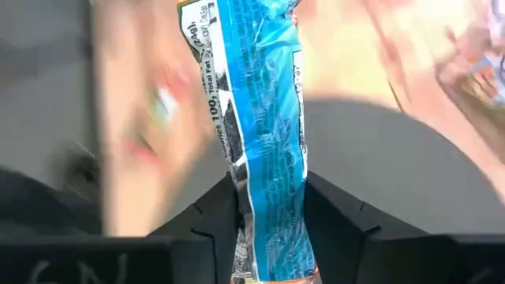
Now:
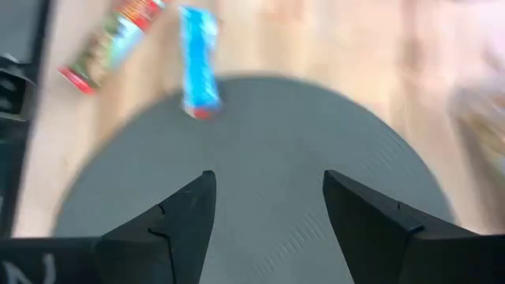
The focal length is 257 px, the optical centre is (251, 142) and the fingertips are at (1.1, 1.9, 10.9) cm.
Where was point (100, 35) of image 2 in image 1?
[145, 108]
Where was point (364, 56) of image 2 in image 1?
[356, 63]
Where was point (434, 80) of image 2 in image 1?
[414, 64]
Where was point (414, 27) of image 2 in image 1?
[382, 32]
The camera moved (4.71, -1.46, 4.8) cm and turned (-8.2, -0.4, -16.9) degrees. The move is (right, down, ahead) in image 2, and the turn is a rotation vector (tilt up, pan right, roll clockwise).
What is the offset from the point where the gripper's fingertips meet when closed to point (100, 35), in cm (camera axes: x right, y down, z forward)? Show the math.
Match in image 1: (145, 108)
Lens distortion: small
Corrected for the turn = (145, 108) rotated by (8.2, 0.4, 16.9) degrees = (164, 40)
Shift in x = 164 - 100 = 64 px
Pixels from centre = 164 - 251 = -87 px
Depth = (focal length · move right - pixels from centre · move ahead) / shift = (257 · 4.71 - (-87) · 4.8) / 64 = (1210.47 - (-417.6)) / 64 = 1628.07 / 64 = 25.4 cm
Right of the camera ≈ -15.1 cm
Down from the camera ≈ -10.7 cm
From the fingertips = (right, down, depth) - fingertips = (-15.1, -10.7, 25.4) - (1.1, 1.9, 10.9) = (-16.2, -12.6, 14.5) cm
If I closed now, would that point be between the fingertips? no
